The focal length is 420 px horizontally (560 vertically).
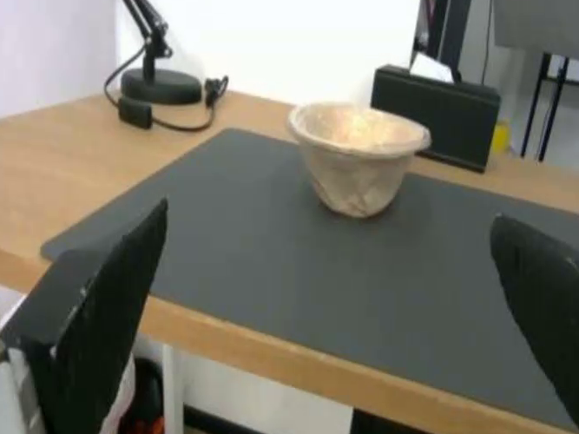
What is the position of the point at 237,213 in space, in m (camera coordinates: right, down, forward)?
(-0.052, -0.003, 0.428)

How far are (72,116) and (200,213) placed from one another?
318 millimetres

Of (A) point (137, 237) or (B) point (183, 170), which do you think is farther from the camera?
(B) point (183, 170)

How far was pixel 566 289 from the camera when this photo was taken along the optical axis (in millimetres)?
91

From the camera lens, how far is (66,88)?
957mm

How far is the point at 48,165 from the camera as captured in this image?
0.461 metres

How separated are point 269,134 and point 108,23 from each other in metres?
0.531

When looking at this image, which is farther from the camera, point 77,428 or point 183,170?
point 183,170

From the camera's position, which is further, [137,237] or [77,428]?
[137,237]

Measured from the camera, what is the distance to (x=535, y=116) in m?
2.554

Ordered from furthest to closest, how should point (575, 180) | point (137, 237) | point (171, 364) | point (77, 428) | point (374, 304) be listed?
point (171, 364)
point (575, 180)
point (374, 304)
point (137, 237)
point (77, 428)

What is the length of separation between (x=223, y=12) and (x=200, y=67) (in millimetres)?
104

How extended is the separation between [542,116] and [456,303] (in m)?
2.645

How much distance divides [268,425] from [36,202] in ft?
3.010

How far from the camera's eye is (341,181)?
0.416m

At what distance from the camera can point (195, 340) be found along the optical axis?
0.985 ft

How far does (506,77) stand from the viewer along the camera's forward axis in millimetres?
2612

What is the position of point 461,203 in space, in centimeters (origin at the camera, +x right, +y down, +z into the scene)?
(22.1, -1.3, 53.8)

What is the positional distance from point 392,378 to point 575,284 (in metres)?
0.194

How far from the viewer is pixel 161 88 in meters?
0.741

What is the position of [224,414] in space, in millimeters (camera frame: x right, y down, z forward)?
(-186, 425, 1199)

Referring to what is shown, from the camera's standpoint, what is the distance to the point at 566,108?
2528 mm

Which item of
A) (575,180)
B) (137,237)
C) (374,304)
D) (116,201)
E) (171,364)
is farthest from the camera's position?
(171,364)
